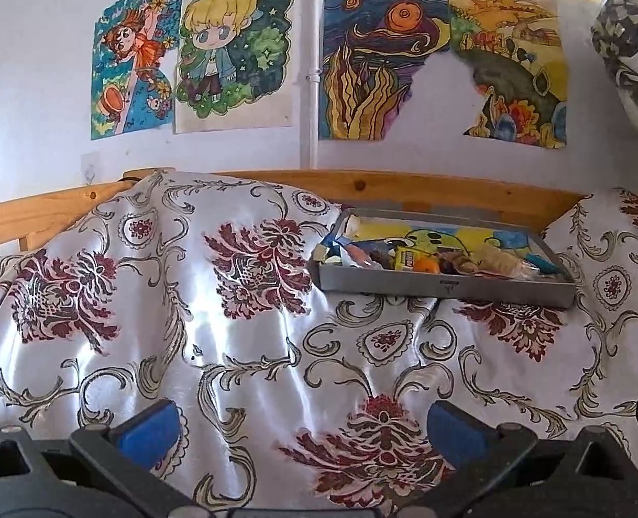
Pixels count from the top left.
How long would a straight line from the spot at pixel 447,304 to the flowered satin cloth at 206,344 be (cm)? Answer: I get 29.5 centimeters.
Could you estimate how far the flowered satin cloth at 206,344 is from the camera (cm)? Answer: The camera is 35.9 centimeters from the flowered satin cloth at 206,344.
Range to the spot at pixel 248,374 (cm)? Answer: Roughly 36.0 centimeters from the viewpoint.
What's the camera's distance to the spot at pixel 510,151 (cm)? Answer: Around 71.6 centimeters.
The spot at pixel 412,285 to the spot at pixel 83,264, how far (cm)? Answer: Roughly 40.4 centimeters.
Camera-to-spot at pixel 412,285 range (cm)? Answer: Around 48.3 centimeters.
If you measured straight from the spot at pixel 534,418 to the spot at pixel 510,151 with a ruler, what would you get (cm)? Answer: I get 58.7 centimeters.
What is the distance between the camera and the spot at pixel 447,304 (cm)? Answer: 46.9 centimeters, roughly.
